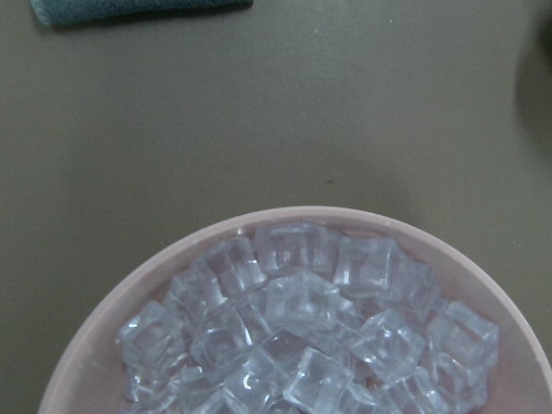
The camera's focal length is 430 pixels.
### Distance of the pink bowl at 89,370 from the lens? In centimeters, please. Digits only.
17.4

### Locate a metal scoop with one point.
not found

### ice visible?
yep

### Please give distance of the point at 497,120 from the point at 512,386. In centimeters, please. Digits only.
16.0

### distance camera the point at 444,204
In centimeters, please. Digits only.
26.5

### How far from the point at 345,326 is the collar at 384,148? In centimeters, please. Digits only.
no collar in view

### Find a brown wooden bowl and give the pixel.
can't see any brown wooden bowl

